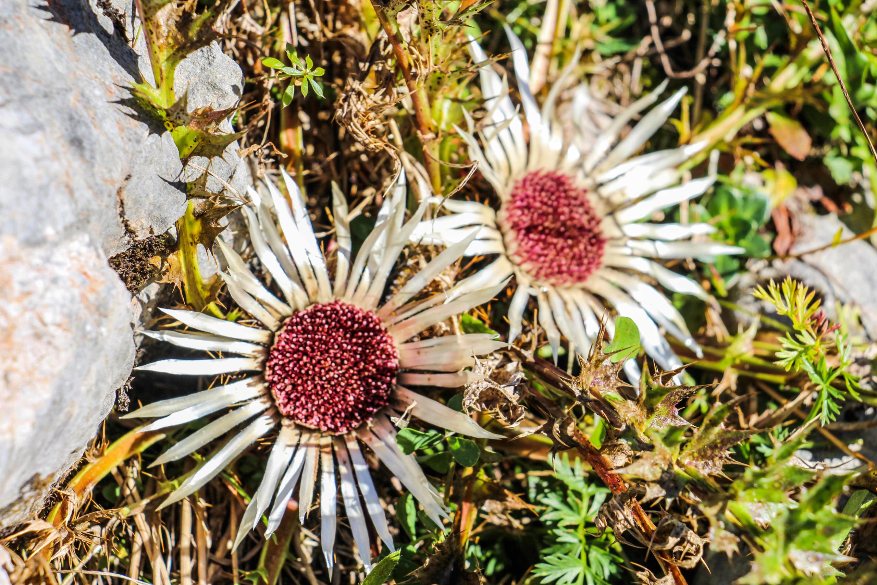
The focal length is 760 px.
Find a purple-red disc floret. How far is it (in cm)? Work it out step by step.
Location: (331, 367)
Edges: (275, 402), (386, 331)
Span in pixels = √((386 - 275)² + (402 - 331)²) = 132 px
True span ≈ 3.3 cm
Distance from the camera = focal length · true span / span in pixels = 760 · 3.3 / 132 = 19.0 cm
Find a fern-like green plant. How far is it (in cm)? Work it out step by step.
Location: (813, 345)
Edges: (783, 281), (839, 410)
Span in pixels = √((839 - 783)² + (410 - 281)²) = 141 px
True span ≈ 3.5 cm
Distance from the camera = focal length · true span / span in pixels = 760 · 3.5 / 141 = 18.9 cm
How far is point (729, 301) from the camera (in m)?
0.24
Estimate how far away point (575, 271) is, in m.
0.21
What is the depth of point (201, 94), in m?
0.17
